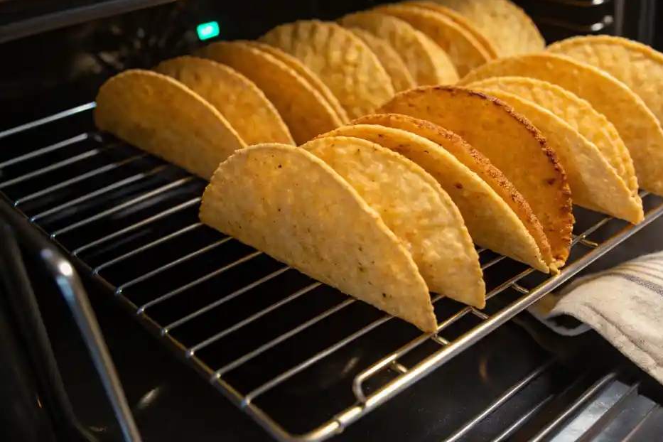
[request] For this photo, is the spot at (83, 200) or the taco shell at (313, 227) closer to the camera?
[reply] The taco shell at (313, 227)
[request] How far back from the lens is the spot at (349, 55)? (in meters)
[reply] 0.732 m
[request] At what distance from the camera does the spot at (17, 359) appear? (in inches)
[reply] 22.6 in
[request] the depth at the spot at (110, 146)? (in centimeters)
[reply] 72.9 cm
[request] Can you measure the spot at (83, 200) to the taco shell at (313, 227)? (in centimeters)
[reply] 18.2 cm
